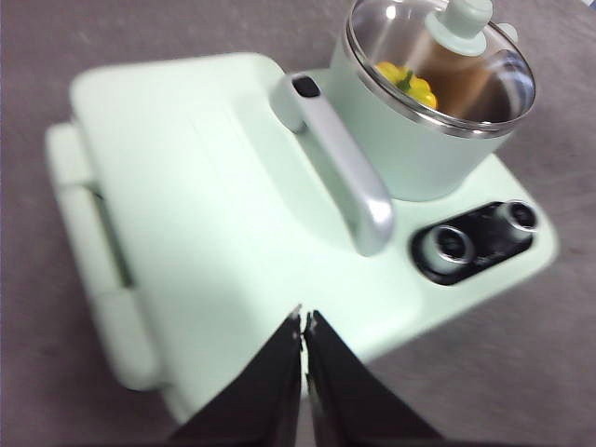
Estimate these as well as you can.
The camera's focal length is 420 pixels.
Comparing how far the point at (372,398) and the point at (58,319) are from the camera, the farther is the point at (58,319).
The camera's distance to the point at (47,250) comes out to 32.0 cm.
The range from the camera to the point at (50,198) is 34.2 cm.
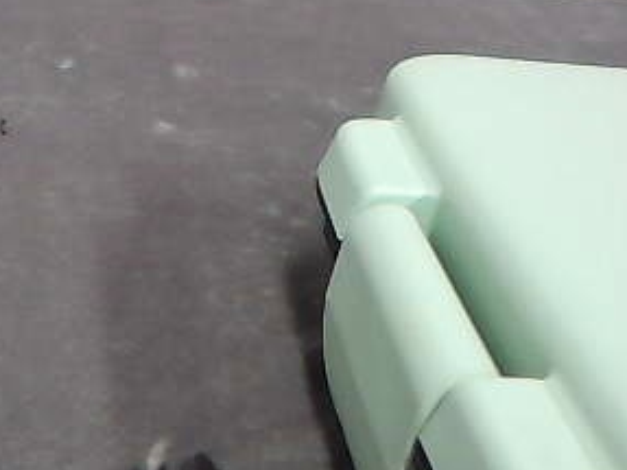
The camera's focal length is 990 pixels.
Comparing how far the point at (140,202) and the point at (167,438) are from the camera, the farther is the point at (140,202).
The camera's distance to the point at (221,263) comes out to 37.5 cm.
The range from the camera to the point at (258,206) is 41.8 cm.
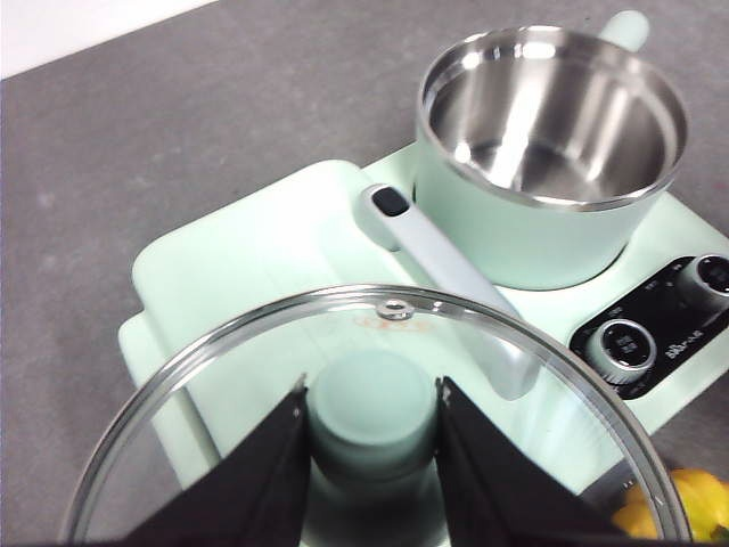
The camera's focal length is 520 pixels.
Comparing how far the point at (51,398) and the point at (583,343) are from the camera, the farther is the point at (51,398).
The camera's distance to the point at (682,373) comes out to 30.6 cm.
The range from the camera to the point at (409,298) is 19.2 cm.
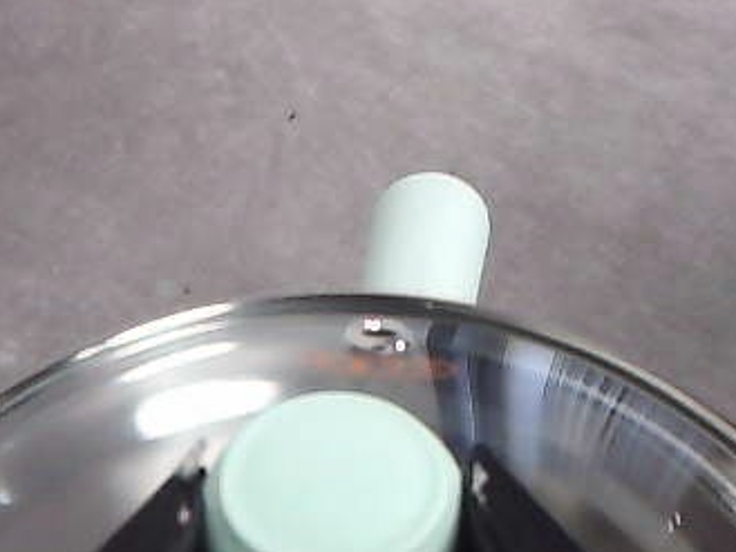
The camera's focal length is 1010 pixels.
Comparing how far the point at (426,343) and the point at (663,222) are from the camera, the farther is the point at (663,222).
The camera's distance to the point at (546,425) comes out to 18.5 cm.
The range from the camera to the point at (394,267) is 25.7 cm.
